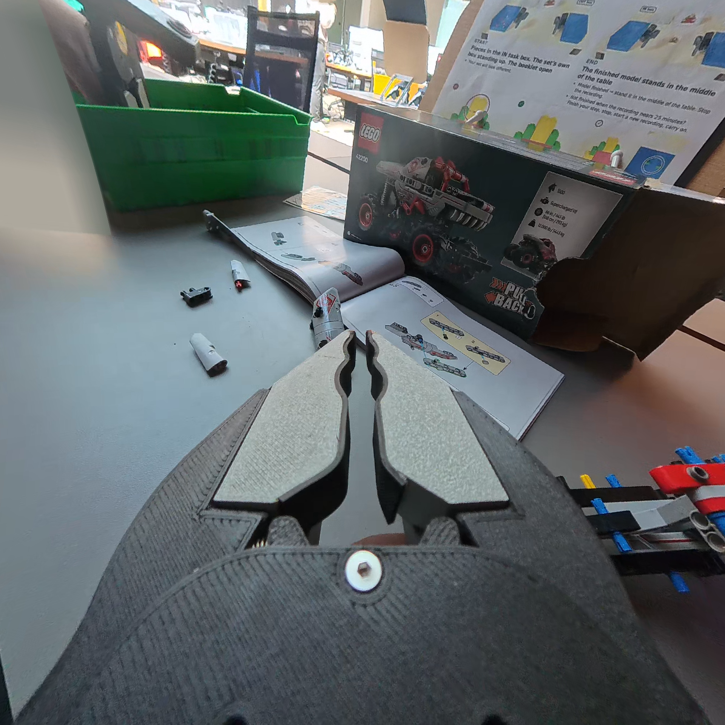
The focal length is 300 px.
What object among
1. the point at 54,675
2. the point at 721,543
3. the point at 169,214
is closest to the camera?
the point at 54,675

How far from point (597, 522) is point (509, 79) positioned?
462 mm

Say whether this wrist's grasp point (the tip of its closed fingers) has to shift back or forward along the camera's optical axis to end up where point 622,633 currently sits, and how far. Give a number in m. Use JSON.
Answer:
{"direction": "back", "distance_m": 0.106}

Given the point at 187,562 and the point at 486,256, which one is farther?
the point at 486,256

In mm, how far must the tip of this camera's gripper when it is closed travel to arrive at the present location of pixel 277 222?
329

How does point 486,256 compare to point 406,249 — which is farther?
point 406,249

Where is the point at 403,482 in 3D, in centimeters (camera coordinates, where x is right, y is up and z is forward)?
(0.9, -2.7, 6.8)

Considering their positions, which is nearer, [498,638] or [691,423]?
[498,638]

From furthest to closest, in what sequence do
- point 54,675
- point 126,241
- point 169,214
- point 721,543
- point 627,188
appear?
point 169,214, point 126,241, point 627,188, point 721,543, point 54,675

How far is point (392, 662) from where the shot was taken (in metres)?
0.041

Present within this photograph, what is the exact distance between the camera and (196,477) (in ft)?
0.226

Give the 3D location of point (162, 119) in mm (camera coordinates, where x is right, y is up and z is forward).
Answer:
(-218, 264, 331)

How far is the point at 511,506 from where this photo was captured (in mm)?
64

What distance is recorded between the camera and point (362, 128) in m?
0.314

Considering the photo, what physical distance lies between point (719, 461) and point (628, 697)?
0.141m

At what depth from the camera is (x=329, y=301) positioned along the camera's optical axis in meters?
0.265

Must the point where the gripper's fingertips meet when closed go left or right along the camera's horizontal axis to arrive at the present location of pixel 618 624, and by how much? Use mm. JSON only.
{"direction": "right", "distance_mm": 40}

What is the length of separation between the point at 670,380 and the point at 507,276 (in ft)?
0.631

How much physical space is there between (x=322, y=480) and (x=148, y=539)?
34 millimetres

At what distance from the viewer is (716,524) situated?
10.4 cm

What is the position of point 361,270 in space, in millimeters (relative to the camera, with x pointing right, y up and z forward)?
(-1, 96, 317)

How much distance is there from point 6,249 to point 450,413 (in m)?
0.428

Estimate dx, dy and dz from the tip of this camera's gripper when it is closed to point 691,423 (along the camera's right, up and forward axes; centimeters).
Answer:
(28.2, -6.6, 10.7)

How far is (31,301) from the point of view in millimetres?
244

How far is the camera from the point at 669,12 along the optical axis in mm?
290

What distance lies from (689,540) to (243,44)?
13.350 ft

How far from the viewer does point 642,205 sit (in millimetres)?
220
